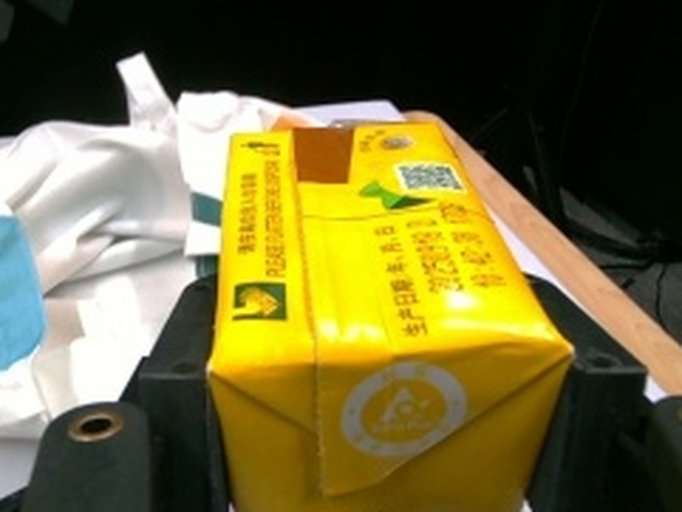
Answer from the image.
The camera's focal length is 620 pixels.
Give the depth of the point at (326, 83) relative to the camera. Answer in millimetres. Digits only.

1458

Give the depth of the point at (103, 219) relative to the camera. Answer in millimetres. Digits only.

418

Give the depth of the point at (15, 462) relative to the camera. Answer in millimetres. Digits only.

312

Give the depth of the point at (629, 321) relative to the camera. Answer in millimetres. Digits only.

457

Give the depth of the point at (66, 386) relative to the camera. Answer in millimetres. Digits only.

303

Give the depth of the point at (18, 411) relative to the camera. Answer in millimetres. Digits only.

258

